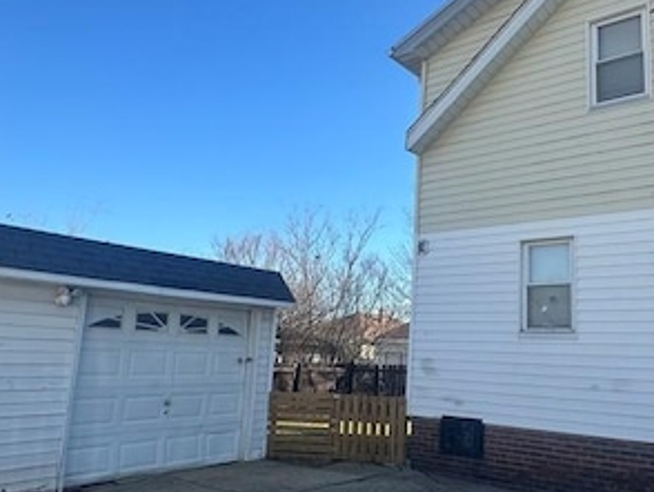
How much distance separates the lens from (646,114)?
286 inches

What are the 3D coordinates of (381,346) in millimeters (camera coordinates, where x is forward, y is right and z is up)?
(26180, 2708, -4567)

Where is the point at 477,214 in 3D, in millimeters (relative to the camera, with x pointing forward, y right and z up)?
(8874, 2426, 486)

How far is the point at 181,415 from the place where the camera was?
919 cm

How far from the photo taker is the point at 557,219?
7.91m

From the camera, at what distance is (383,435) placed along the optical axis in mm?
9403

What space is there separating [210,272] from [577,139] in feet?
19.7

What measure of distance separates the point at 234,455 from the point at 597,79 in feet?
26.7

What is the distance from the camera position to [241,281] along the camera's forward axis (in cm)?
998

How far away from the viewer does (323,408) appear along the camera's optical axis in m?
10.1

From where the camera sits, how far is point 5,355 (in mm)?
7559

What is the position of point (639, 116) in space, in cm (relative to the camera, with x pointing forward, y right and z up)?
(731, 424, 174)

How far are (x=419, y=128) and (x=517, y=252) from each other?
269 cm

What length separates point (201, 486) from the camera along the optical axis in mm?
7995

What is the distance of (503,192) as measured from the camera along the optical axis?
28.2 ft

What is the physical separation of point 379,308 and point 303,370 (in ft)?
23.6
